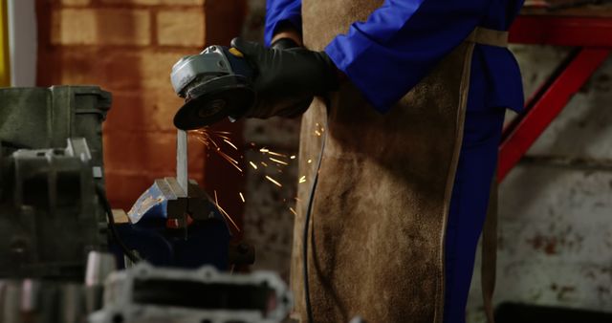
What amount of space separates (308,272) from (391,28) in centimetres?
48

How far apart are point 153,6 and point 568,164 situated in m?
1.10

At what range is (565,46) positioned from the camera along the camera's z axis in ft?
6.45

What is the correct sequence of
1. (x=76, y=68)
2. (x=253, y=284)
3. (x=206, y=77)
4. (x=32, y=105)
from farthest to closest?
1. (x=76, y=68)
2. (x=206, y=77)
3. (x=32, y=105)
4. (x=253, y=284)

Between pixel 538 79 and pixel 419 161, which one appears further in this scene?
pixel 538 79

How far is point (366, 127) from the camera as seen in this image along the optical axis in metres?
1.29

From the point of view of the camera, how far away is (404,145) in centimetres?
127

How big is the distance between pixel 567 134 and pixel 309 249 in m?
0.92

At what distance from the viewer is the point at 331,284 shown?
1.37 m

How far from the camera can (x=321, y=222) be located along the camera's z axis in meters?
1.36

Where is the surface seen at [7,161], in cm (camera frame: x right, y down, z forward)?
(-25, 0, 66)

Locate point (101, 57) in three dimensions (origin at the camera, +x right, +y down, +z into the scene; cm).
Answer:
(-44, -23, 174)

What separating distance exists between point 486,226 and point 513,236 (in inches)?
24.0

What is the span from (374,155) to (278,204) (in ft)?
2.75

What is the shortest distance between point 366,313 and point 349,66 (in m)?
0.44

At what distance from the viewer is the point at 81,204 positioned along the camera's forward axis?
2.19 feet

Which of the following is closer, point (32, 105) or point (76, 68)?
point (32, 105)

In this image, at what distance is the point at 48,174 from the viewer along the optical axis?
65cm

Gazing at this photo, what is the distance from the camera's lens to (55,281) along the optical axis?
0.65m

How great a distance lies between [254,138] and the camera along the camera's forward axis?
2.06m

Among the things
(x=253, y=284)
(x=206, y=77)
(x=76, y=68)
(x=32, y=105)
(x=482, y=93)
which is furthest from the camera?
(x=76, y=68)

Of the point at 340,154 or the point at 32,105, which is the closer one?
the point at 32,105

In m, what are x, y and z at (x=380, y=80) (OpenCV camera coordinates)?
(0.11, -0.12, 1.15)
